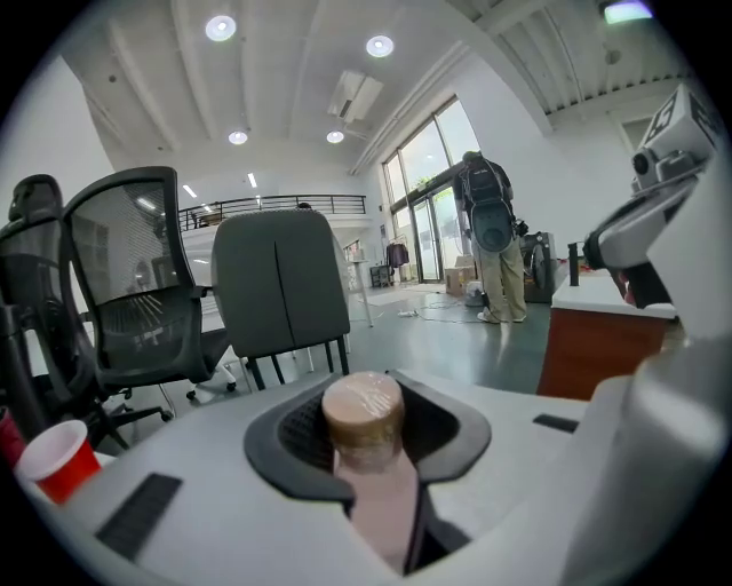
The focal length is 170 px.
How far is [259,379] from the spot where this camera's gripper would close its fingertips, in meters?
0.666

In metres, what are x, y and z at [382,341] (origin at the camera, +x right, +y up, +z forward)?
(0.159, -0.469, 1.521)

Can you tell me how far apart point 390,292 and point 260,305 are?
4184 mm

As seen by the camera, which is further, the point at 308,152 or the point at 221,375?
the point at 308,152

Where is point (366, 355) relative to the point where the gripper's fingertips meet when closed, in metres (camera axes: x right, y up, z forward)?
(0.004, -0.455, 1.179)

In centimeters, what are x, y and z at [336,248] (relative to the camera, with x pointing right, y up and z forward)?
(-8.8, 12.8, 52.6)

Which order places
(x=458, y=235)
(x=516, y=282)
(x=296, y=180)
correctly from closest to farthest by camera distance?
(x=516, y=282) → (x=458, y=235) → (x=296, y=180)

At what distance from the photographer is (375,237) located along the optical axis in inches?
256.79

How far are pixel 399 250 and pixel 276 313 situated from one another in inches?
208.03

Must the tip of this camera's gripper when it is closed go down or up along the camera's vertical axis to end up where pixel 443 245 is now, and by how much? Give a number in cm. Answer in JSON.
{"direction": "up", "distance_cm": 126.3}

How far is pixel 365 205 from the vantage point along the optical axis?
6.482 metres

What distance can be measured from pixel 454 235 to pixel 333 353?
406.3cm

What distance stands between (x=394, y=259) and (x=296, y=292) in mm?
5229

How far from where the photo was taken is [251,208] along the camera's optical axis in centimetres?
475.2

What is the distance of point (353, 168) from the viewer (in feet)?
18.827

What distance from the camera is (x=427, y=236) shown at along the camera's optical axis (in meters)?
4.844

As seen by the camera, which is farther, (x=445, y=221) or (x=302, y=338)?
(x=445, y=221)

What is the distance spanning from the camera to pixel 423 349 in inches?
49.41

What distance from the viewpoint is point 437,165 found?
378.3 cm

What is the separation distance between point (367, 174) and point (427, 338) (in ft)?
22.192

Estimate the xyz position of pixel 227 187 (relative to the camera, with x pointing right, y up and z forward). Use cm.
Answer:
(-448.4, 334.9, 421.9)

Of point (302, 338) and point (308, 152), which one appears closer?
point (302, 338)

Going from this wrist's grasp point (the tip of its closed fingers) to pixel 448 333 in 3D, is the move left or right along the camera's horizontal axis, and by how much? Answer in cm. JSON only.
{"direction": "right", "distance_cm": 75.8}

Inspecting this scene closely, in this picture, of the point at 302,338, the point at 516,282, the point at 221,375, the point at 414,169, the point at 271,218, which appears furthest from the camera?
the point at 414,169

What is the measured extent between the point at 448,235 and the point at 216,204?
6990mm

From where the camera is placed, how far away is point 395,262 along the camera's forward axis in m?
5.495

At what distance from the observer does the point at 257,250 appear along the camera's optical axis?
15.94 inches
